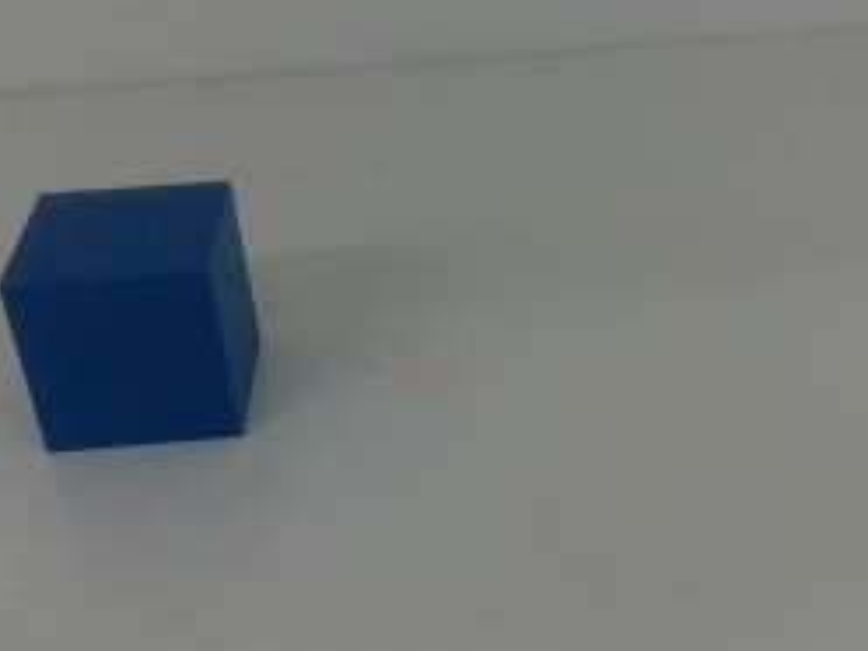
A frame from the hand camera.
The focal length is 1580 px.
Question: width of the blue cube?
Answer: Roughly 0.062 metres

